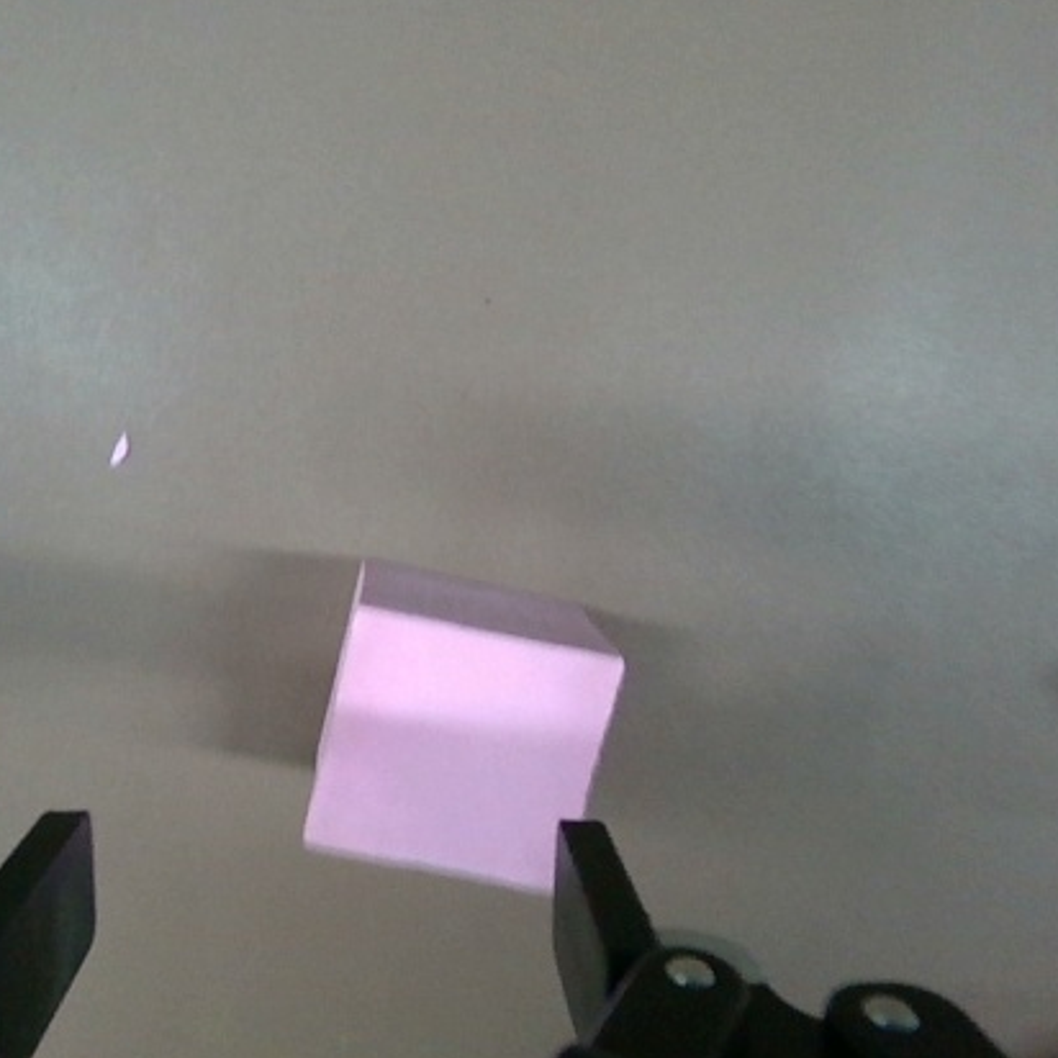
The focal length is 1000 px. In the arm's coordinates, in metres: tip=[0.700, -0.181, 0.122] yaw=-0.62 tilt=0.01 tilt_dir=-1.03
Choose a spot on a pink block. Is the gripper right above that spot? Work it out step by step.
Pink block: at (476, 689)
Where the gripper would land: (338, 754)
Error right in the image ≈ 0.032 m
Error up in the image ≈ 0.015 m
Image right, in the arm's axes = (cos(yaw), sin(yaw)) = (cos(-0.62), sin(-0.62)) = (0.814, -0.581)
Image up, in the arm's axes = (-sin(yaw), cos(yaw)) = (0.581, 0.814)
Move = error right · image right + error up · image up = 0.032 · (0.814, -0.581) + 0.015 · (0.581, 0.814) = (0.035, -0.006) m
Goal = tip + move = (0.700, -0.181) + (0.035, -0.006) = (0.735, -0.187) m
Length of the move = √(0.035² + (-0.006)²) = 0.036 m
Lined up (within 0.02 m)? 0.036 ≥ 0.02, so no
